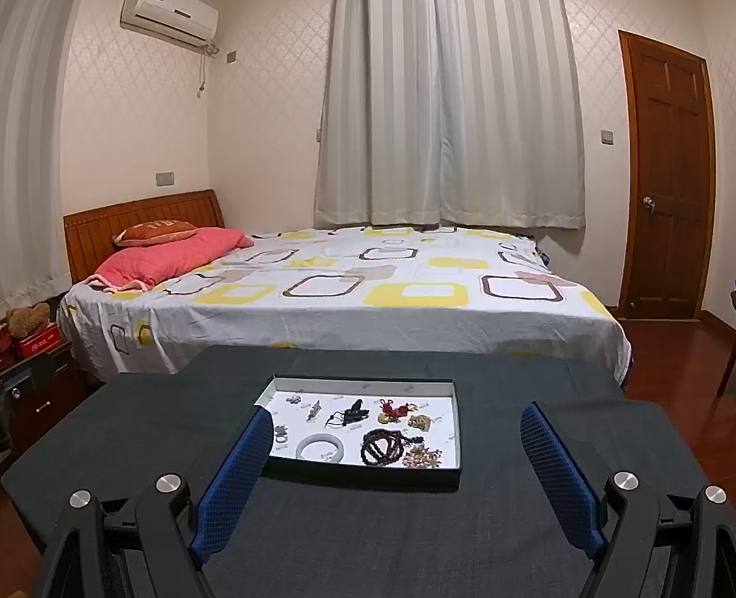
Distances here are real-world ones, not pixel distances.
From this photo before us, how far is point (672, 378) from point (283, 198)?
2.599m

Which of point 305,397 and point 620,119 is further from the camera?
point 620,119

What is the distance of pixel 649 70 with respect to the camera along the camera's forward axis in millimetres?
1408

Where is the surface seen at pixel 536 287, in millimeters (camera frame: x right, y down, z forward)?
(465, -36, 902)

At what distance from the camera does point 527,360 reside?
690mm

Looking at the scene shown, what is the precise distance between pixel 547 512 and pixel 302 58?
260.0cm

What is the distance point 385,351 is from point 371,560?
518 millimetres

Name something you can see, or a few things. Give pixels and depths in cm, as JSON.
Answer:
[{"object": "dark cloth-covered tabletop", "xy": [393, 551], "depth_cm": 30.4}, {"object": "bed", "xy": [335, 298], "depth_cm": 92.1}]

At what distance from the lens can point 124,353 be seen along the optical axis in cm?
104.8

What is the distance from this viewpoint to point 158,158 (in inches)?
72.90

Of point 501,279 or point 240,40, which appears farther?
point 240,40

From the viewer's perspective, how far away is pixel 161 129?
1822mm

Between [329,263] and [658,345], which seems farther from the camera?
[658,345]

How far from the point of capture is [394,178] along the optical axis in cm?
201.9

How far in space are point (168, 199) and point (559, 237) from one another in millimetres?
2459

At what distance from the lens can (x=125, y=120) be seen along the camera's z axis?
4.968 feet

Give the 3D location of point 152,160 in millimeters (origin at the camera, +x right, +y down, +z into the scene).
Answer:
(-1363, -872, 1806)

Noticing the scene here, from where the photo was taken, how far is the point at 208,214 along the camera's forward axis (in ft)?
7.653
